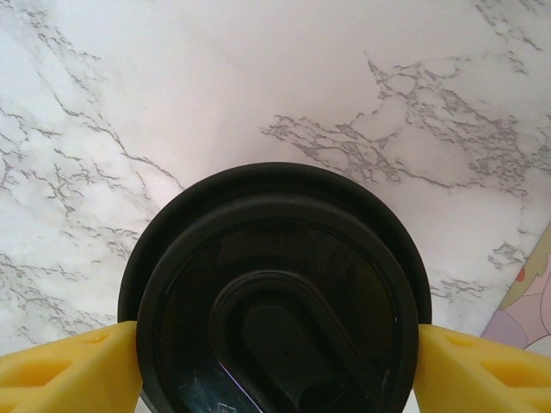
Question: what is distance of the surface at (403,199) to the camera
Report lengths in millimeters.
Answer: About 155 millimeters from the camera.

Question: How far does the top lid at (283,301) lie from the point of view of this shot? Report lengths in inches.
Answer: It's roughly 3.5 inches from the lens.

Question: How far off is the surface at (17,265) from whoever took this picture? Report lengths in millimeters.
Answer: The depth is 179 millimeters.

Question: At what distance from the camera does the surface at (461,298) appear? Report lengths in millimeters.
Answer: 153 millimeters.

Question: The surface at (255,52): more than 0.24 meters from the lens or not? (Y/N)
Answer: N

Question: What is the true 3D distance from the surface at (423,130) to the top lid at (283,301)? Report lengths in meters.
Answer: They're about 0.109 meters apart.

